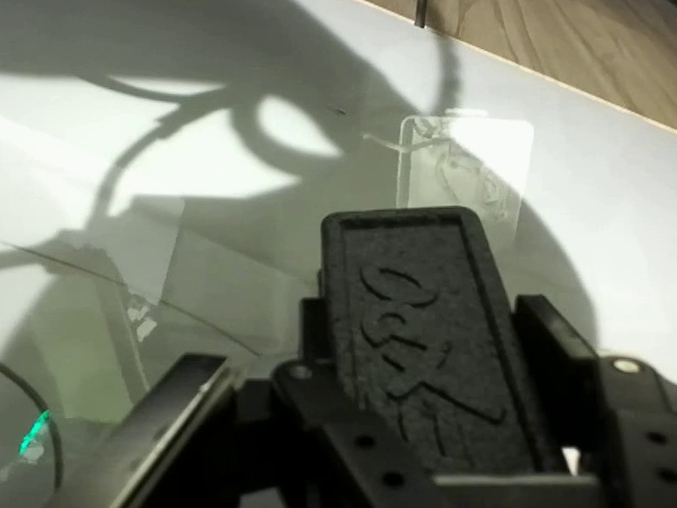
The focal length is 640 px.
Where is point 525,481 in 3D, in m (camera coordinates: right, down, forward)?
(0.028, 0.034, 0.096)

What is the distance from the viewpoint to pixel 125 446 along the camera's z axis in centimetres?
9.7

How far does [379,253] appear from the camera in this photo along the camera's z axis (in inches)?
6.97

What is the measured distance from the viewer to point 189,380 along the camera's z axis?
0.114 meters

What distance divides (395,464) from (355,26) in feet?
1.811

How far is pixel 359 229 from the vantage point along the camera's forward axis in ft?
0.602

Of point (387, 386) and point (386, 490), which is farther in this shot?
point (387, 386)

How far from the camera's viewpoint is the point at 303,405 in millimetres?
109

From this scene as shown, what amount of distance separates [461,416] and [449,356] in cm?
1.6

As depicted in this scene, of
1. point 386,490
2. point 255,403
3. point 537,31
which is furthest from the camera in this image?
point 537,31

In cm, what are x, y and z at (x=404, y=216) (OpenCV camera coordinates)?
(1.9, -1.1, 18.5)

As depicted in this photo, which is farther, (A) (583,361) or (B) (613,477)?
(A) (583,361)

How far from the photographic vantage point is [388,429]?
0.098 metres

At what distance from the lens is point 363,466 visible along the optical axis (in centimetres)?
8.8

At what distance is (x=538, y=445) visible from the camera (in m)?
0.133

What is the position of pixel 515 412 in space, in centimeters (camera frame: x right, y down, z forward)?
(3.9, 3.5, 14.2)

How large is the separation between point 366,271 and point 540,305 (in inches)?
1.75

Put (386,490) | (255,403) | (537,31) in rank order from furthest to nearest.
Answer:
1. (537,31)
2. (255,403)
3. (386,490)

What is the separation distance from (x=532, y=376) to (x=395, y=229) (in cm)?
5.5

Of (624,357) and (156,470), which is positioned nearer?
(156,470)

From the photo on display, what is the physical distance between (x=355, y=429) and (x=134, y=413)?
0.038 m

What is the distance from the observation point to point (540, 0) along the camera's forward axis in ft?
2.906

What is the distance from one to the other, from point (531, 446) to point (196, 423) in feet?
0.236
